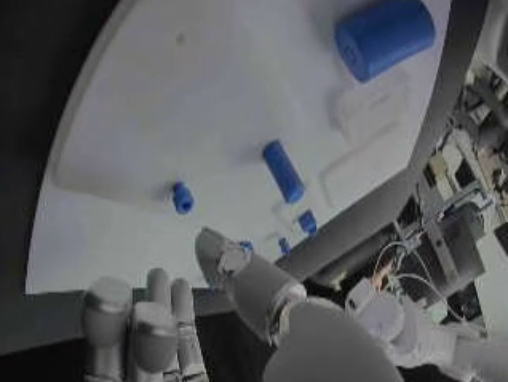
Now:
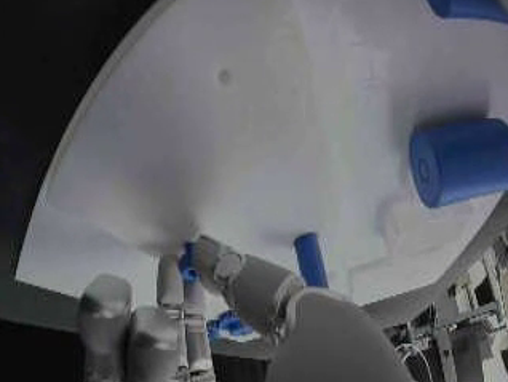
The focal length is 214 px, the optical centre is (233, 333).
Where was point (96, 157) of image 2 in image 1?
[91, 133]
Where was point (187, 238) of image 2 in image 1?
[174, 182]
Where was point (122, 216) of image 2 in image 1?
[116, 180]
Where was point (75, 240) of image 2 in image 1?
[77, 224]
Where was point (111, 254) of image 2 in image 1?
[109, 228]
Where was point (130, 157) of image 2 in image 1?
[117, 124]
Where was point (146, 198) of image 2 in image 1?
[134, 156]
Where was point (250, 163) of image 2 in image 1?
[210, 99]
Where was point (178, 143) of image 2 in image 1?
[153, 100]
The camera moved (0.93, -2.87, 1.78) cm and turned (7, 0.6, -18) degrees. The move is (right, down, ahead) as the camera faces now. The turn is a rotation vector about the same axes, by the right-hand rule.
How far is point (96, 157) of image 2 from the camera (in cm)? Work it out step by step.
Same point in image 1: (91, 133)
Lens distortion: too large to triangulate
Depth ≈ 5.9 cm
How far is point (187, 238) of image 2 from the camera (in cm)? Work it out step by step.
Same point in image 1: (174, 182)
Lens distortion: too large to triangulate
Depth ≈ 11.6 cm
